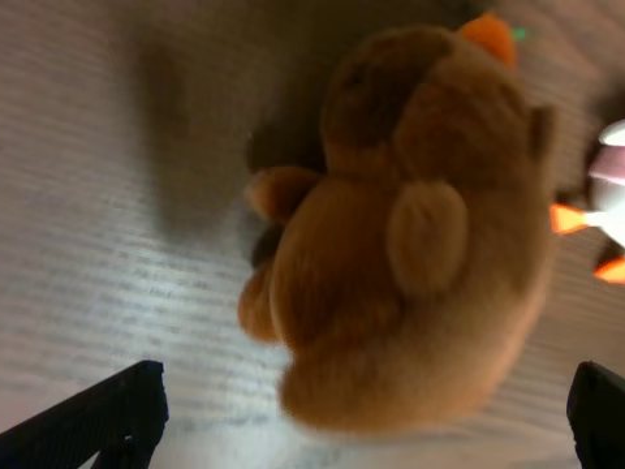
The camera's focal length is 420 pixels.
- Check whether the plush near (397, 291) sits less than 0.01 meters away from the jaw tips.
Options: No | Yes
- No
